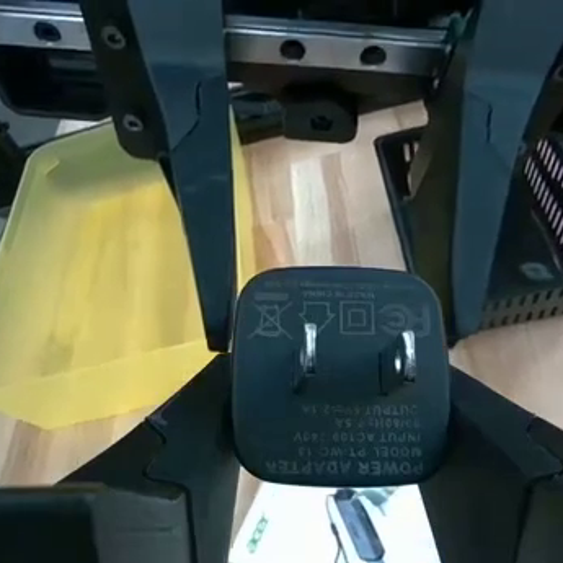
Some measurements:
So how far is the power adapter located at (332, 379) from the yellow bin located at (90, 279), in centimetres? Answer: 40.2 cm.
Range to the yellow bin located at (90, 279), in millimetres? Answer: 441 mm.
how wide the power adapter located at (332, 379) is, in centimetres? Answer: 3.1 cm.
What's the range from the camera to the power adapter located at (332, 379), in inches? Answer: 3.0 in.
